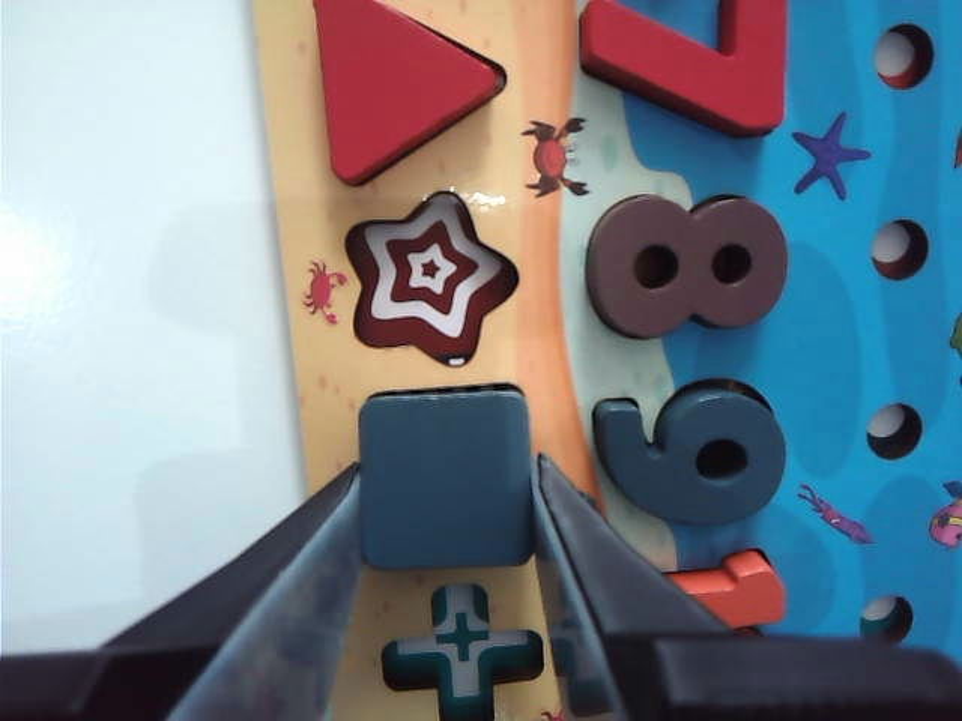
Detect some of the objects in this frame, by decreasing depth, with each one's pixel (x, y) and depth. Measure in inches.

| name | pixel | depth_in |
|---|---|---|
| colorful wooden puzzle board | [859, 362] | 5.7 |
| brown number eight | [653, 265] | 5.3 |
| red triangle block | [737, 87] | 5.0 |
| red triangle block | [393, 83] | 4.9 |

